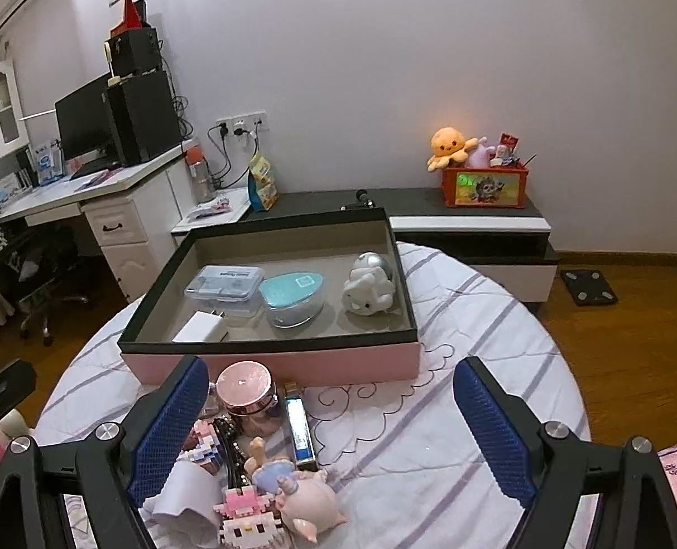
**What is the true 3D distance from the point at (439, 109) to the point at (409, 76)? No need to be exact.**
180 mm

**Distance of the pink tray at (279, 363) from the lens? No need to be exact.**
274 mm

